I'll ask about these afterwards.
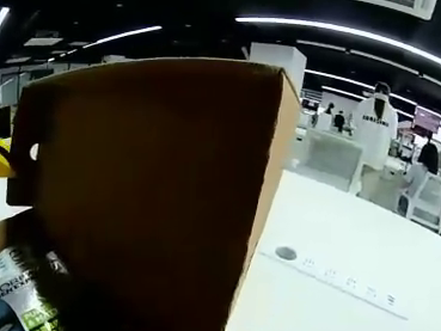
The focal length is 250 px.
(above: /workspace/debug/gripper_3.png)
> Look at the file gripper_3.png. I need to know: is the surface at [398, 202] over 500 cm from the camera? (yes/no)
No
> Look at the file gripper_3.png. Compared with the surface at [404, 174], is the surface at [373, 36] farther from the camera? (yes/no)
Yes
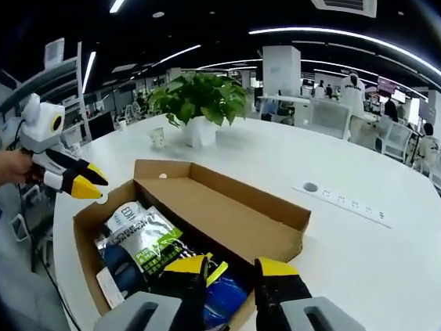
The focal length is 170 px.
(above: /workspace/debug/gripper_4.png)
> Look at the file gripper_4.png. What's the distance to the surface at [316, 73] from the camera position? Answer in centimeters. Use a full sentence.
Looking through the camera, the surface at [316, 73] is about 500 cm away.
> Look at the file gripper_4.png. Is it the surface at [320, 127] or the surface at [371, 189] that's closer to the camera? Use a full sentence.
Of the surface at [320, 127] and the surface at [371, 189], the shallower in depth is the surface at [371, 189].
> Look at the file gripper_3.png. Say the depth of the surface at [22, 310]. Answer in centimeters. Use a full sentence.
In camera coordinates, the surface at [22, 310] has a depth of 14 cm.
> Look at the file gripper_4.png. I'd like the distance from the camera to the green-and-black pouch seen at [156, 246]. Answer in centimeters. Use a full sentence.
From the lens, the green-and-black pouch seen at [156, 246] is about 18 cm away.
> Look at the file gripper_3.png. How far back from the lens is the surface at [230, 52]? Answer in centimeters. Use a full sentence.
The surface at [230, 52] has a depth from the camera of 571 cm.
